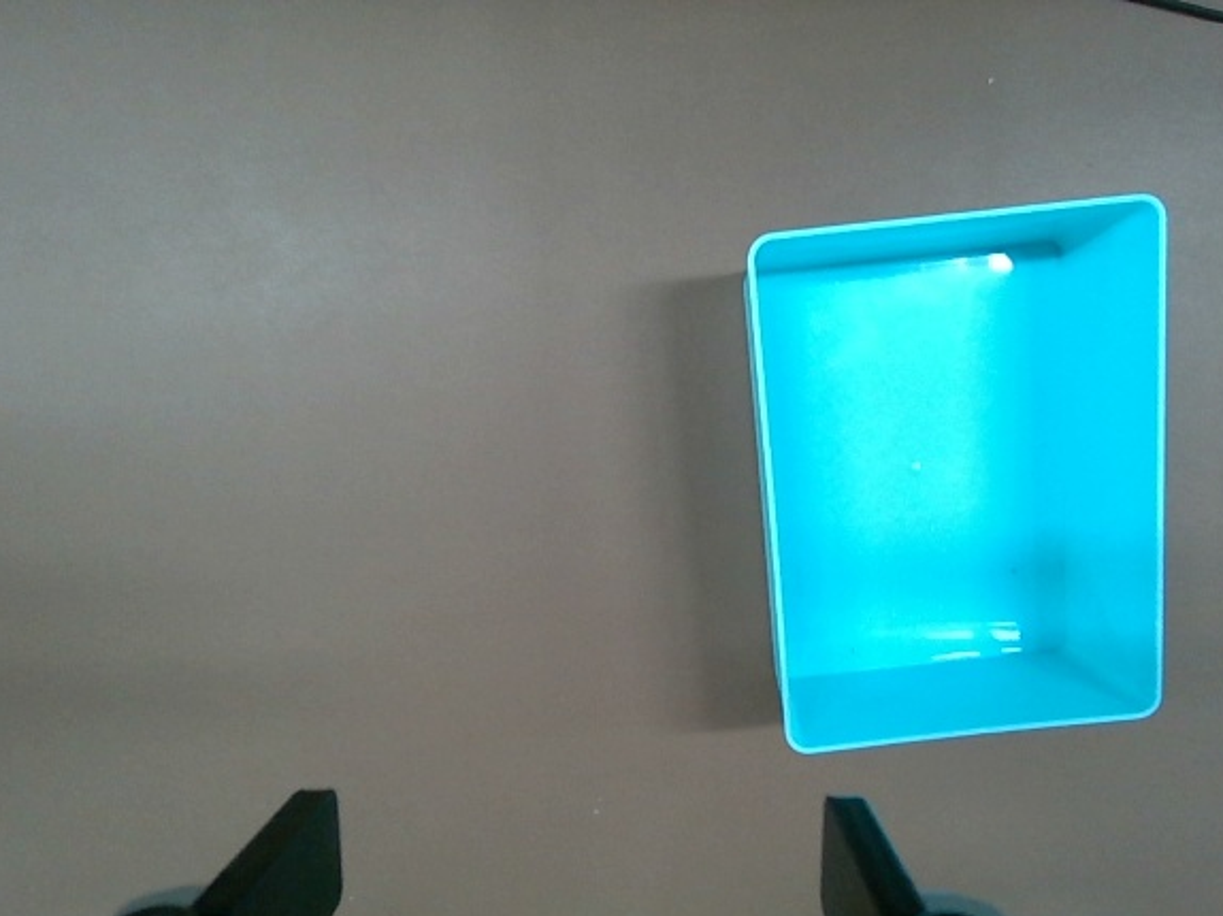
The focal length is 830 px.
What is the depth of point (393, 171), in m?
0.56
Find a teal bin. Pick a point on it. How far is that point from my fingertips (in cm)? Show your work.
Where the fingertips would meet: at (590, 815), depth: about 16.4 cm
Teal bin: at (959, 367), depth: about 58.8 cm
Forward = object depth - fingertip depth = 58.8 - 16.4 = 42.4 cm
Right of the fingertips: about 23.6 cm
Down from the fingertips: about -16.5 cm
Distance = sqrt(forward^2 + right^2 + down^2) = sqrt(42.4^2 + 23.6^2 + (-16.5)^2) = 51.3 cm
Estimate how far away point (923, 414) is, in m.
0.59
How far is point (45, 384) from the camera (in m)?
0.59
